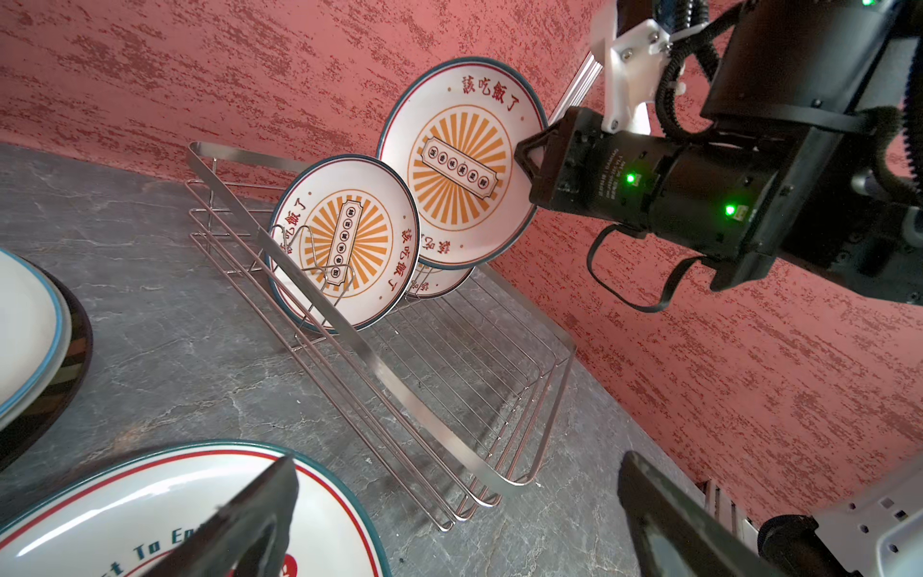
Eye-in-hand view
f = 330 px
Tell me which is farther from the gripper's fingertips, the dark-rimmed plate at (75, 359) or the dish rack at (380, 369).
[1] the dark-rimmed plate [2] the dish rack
1
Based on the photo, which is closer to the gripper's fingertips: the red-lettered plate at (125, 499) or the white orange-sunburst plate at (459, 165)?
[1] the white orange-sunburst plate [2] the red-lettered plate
2
